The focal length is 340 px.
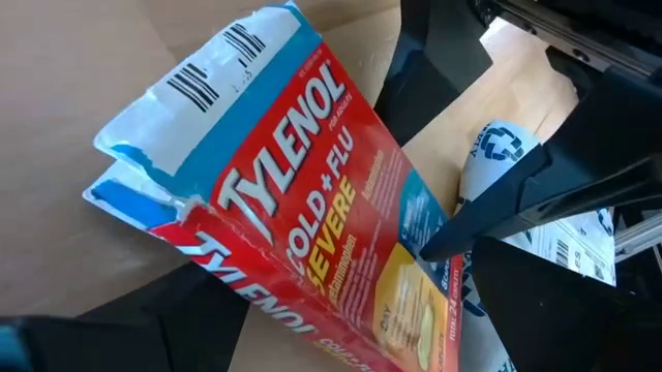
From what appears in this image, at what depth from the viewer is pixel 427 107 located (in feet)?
0.457

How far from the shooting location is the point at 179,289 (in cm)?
6.7

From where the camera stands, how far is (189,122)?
0.208ft

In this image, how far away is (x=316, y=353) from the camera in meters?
0.117

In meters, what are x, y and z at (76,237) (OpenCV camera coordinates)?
(-0.062, 0.011, 0.080)

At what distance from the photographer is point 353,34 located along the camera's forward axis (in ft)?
0.504

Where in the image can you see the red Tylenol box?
(310,218)

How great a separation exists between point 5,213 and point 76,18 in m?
0.052

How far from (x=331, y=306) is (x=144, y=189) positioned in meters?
0.050

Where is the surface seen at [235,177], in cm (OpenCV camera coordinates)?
(-2.0, -0.2, 6.8)

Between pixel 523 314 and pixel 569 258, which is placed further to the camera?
pixel 569 258

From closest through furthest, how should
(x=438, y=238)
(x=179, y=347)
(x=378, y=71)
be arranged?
(x=179, y=347) < (x=438, y=238) < (x=378, y=71)

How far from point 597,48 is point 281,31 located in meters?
0.092

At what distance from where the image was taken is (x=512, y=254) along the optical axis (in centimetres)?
8.7

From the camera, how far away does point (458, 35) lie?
0.419 ft

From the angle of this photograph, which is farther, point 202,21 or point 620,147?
point 202,21

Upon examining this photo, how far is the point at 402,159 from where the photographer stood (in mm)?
123
